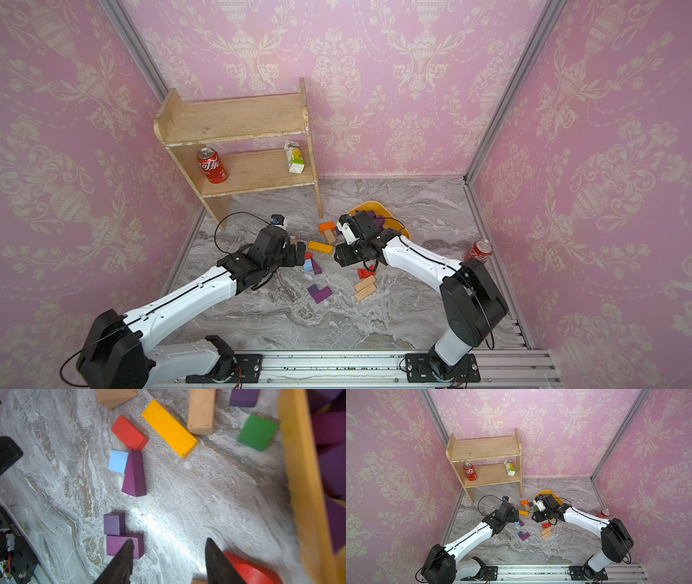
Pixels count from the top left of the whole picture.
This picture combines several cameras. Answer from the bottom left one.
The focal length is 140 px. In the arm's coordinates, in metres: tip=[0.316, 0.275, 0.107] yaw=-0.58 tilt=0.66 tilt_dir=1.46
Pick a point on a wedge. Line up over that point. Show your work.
Wedge: pixel (134, 474)
Where the gripper would land: (190, 518)
Error right in the picture ≈ -0.072 m
Error up in the picture ≈ 0.055 m
Picture right, in the arm's axes = (cos(yaw), sin(yaw)) = (cos(-0.58), sin(-0.58)) = (0.836, -0.548)
Picture up, in the arm's axes = (-sin(yaw), cos(yaw)) = (0.548, 0.836)
Move = error right * picture right + error up * picture up = -0.072 * (0.836, -0.548) + 0.055 * (0.548, 0.836) = (-0.030, 0.085) m
New position = tip + move = (0.316, 0.275) + (-0.030, 0.085) = (0.286, 0.360) m
Length of the move = sqrt((-0.030)^2 + 0.085^2) = 0.090 m
Lined up to begin with (within 0.02 m)? 0.090 >= 0.02, so no
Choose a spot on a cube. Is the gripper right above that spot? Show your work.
Cube: pixel (245, 389)
Where the gripper would land: (190, 518)
Error right in the picture ≈ 0.069 m
Error up in the picture ≈ 0.146 m
Picture right, in the arm's axes = (cos(yaw), sin(yaw)) = (cos(-0.58), sin(-0.58)) = (0.836, -0.548)
Picture up, in the arm's axes = (-sin(yaw), cos(yaw)) = (0.548, 0.836)
Move = error right * picture right + error up * picture up = 0.069 * (0.836, -0.548) + 0.146 * (0.548, 0.836) = (0.138, 0.084) m
New position = tip + move = (0.316, 0.275) + (0.138, 0.084) = (0.454, 0.359) m
Length of the move = sqrt(0.138^2 + 0.084^2) = 0.162 m
Lined up (within 0.02 m)? 0.162 >= 0.02, so no
